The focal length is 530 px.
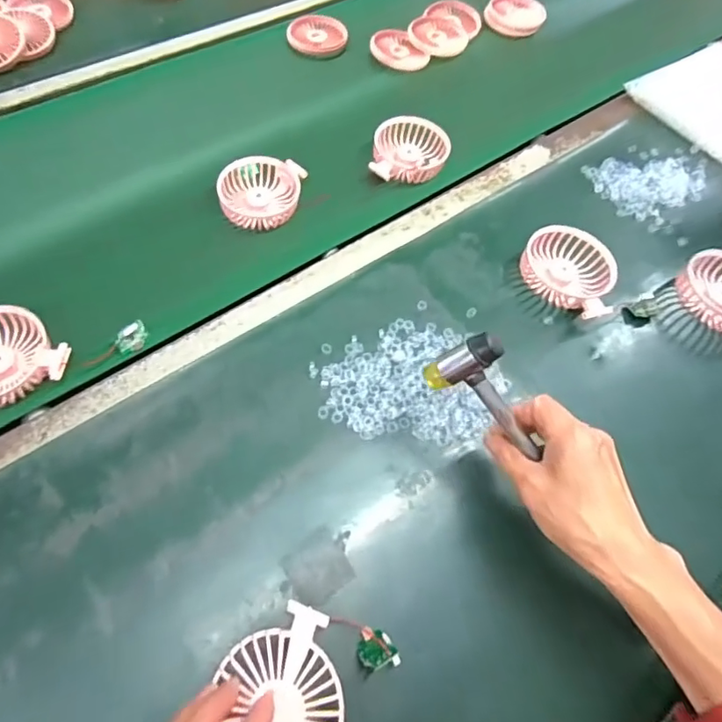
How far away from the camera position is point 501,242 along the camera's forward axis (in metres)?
0.586

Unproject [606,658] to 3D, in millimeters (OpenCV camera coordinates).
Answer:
(170, 208, 429)

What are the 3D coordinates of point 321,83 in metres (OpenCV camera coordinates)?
(-0.062, -0.413, 0.738)

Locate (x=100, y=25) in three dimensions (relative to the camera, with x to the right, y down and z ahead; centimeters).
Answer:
(-37.4, -48.2, 66.7)

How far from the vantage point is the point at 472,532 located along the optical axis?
45.5cm

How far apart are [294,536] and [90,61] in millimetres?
657

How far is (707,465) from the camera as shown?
50.5cm

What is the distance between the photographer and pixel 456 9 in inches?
30.71

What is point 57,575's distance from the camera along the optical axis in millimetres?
377

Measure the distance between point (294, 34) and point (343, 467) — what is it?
628 millimetres

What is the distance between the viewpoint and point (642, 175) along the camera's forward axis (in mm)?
676

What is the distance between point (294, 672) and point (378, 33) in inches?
30.40

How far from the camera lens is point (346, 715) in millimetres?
378

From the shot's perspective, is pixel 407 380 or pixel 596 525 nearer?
pixel 596 525

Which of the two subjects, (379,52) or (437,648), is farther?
(379,52)

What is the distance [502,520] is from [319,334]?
22.0cm

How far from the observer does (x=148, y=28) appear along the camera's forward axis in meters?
0.681

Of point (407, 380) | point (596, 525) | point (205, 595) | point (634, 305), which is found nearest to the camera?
point (596, 525)

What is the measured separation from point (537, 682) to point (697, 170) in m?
0.617

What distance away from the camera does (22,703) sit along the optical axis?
13.72 inches

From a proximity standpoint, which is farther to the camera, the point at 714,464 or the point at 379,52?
the point at 379,52

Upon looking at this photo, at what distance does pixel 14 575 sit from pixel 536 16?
3.159 ft

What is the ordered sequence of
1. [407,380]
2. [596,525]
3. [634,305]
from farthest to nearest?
[634,305]
[407,380]
[596,525]
